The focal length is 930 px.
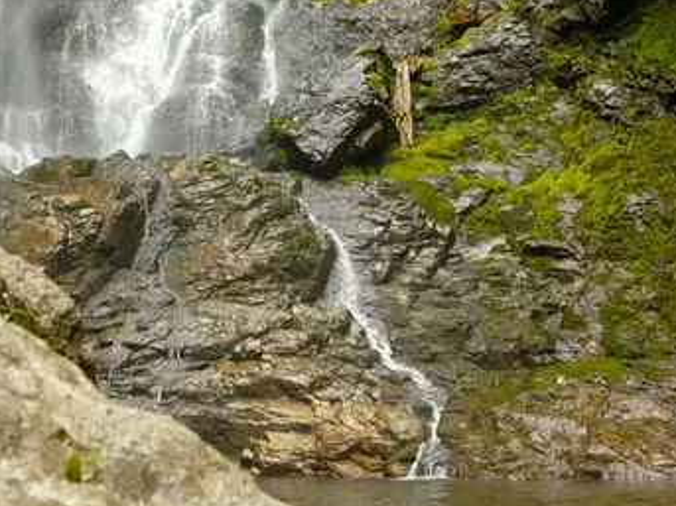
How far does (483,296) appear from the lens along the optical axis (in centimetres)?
1476

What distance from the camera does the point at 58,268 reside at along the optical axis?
1429 cm

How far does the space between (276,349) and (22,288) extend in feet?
26.0

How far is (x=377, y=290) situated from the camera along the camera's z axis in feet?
49.4

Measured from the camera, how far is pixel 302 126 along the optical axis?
17770mm

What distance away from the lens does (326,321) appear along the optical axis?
1362 cm

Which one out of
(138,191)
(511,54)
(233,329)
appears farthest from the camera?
(511,54)

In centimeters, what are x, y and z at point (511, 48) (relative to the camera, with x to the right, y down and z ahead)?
(359, -424, 1918)

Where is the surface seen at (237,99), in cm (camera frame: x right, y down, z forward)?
(-230, -353, 2125)

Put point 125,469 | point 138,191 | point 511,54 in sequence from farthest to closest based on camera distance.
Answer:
point 511,54 > point 138,191 > point 125,469

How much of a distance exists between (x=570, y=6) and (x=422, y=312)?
7.84m

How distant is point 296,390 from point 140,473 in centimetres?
947

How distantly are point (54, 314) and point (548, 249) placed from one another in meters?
11.4

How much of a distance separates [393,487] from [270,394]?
2.78 m

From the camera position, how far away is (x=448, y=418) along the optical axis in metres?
12.1

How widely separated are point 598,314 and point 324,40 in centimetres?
1173

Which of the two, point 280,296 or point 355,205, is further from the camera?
point 355,205

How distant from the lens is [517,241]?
51.7ft

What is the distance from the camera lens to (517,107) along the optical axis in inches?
736

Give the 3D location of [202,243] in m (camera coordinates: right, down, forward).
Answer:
(-2.18, -0.16, 14.94)

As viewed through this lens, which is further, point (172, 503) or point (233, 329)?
point (233, 329)

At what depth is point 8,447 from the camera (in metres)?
2.70

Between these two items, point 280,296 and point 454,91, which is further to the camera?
point 454,91
